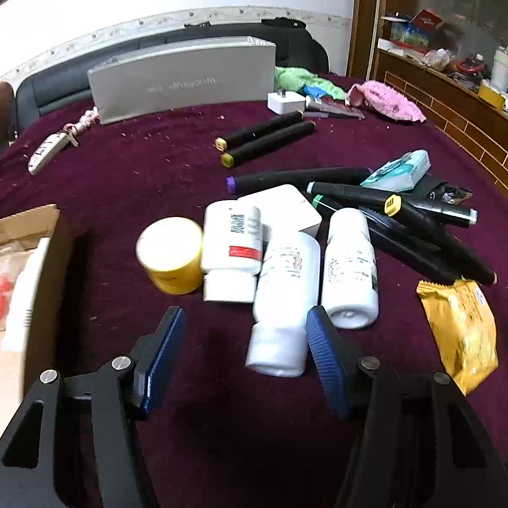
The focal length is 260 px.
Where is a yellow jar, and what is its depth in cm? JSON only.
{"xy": [170, 255], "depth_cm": 14.4}
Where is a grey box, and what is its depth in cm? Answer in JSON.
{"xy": [183, 79], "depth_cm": 32.1}
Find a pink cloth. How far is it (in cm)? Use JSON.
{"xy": [387, 98], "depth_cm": 34.8}
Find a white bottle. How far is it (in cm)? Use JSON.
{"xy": [283, 299], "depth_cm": 12.7}
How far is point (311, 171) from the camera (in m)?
0.23
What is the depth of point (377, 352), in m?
0.13
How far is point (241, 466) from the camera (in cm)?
9.7
